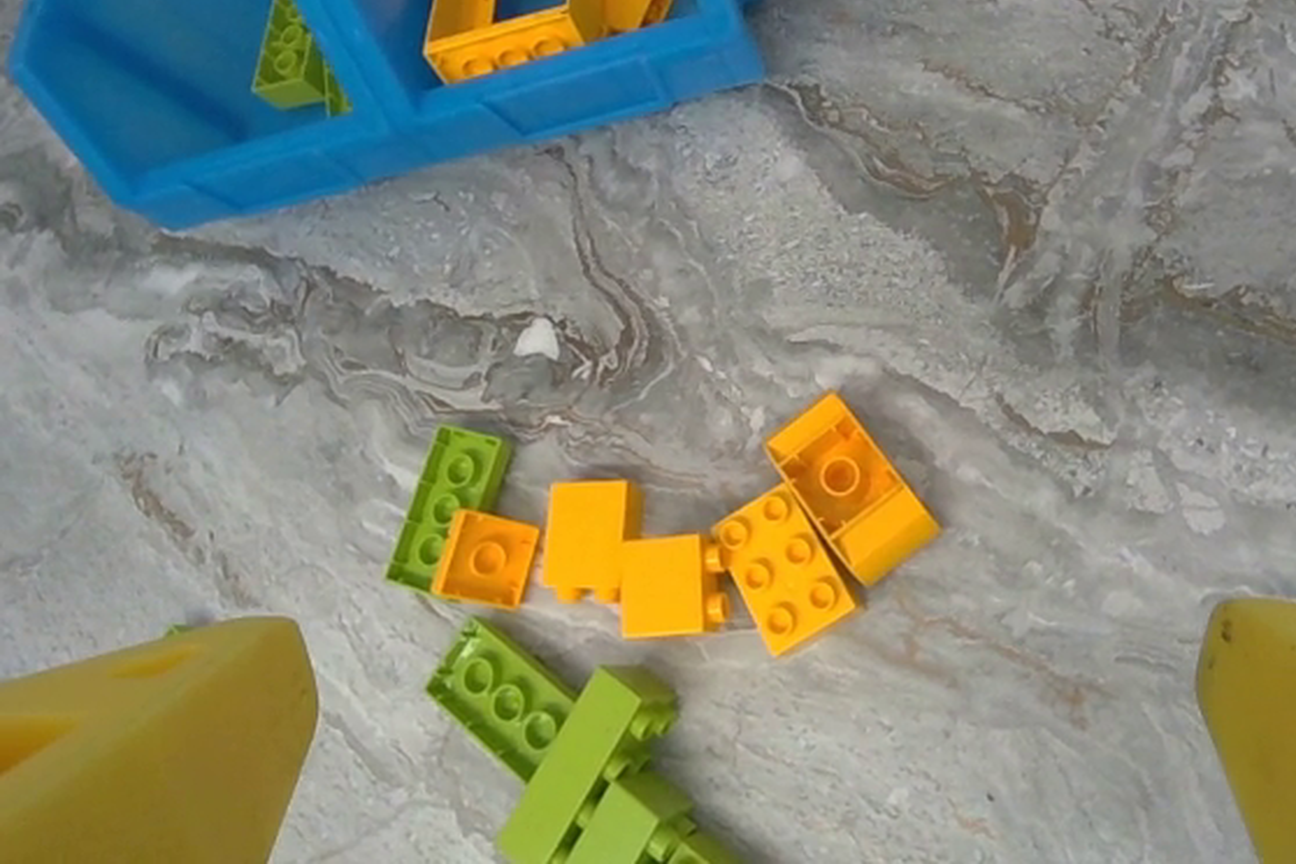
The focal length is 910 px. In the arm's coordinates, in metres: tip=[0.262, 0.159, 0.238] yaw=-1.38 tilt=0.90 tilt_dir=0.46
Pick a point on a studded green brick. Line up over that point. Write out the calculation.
Studded green brick: at (628, 707)
Going straight down, the gripper lands at: (979, 686)
Error right in the image ≈ -0.106 m
Error up in the image ≈ -0.004 m
Image right, in the arm's axes = (cos(yaw), sin(yaw)) = (cos(-1.38), sin(-1.38)) = (0.190, -0.982)
Image up, in the arm's axes = (-sin(yaw), cos(yaw)) = (0.982, 0.190)
Move = error right × image right + error up × image up = -0.106 × (0.190, -0.982) + (-0.004) × (0.982, 0.190) = (-0.024, 0.103) m
Goal = tip + move = (0.262, 0.159) + (-0.024, 0.103) = (0.238, 0.262) m
Length of the move = √((-0.024)² + 0.103²) = 0.106 m
Lined up before the move (within 0.02 m)? 0.106 ≥ 0.02, so no
